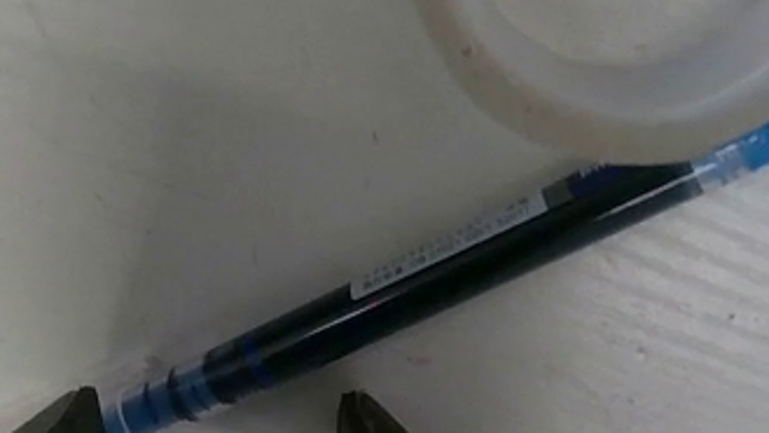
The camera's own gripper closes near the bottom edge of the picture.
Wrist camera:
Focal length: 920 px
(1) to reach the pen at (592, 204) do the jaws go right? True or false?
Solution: True
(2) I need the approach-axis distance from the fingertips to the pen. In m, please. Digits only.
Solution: 0.007
